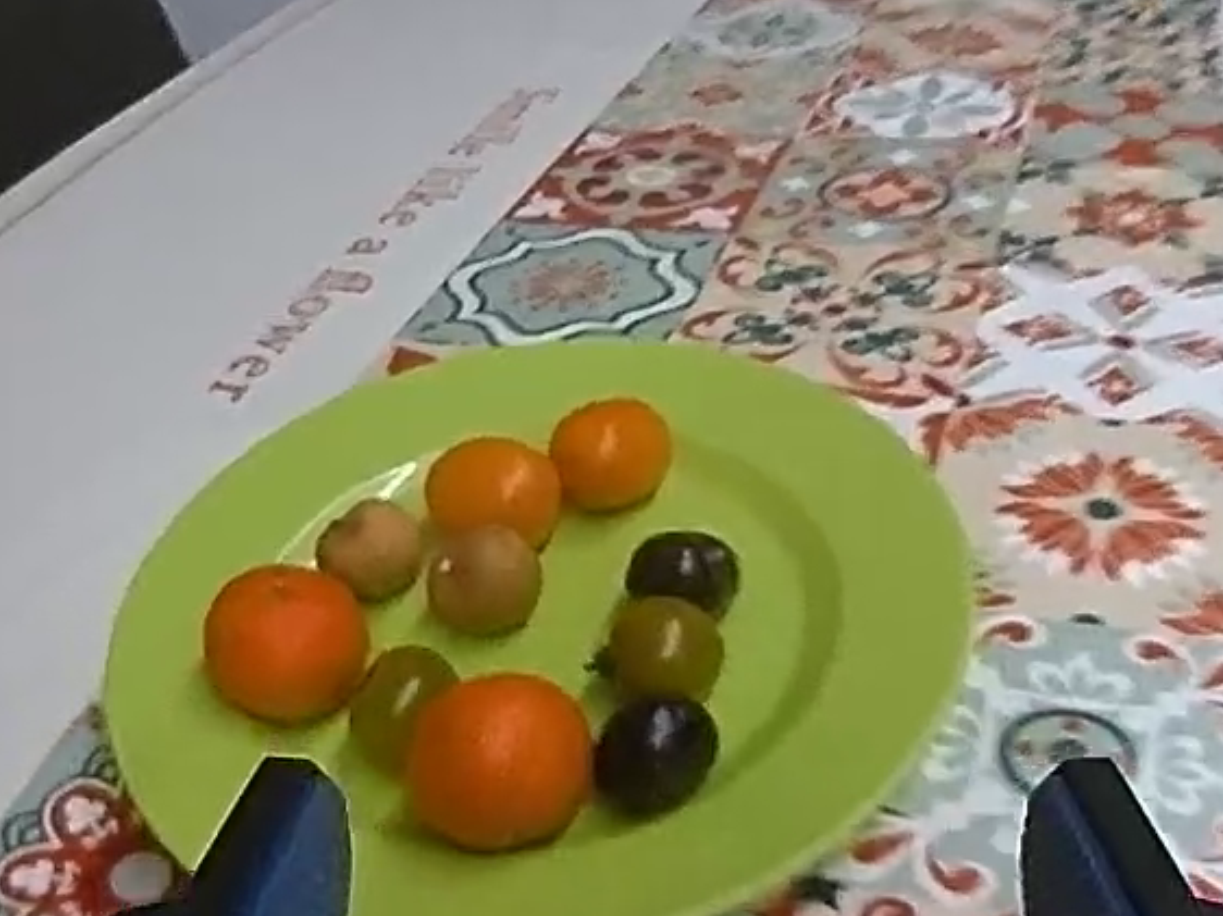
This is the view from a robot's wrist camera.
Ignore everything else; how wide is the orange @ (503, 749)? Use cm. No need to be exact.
about 4 centimeters
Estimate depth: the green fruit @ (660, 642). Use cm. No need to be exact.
about 30 centimeters
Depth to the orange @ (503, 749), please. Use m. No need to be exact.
about 0.27 meters
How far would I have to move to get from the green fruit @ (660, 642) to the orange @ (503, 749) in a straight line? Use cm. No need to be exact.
about 5 centimeters
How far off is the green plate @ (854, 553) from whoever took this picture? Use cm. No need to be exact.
about 34 centimeters
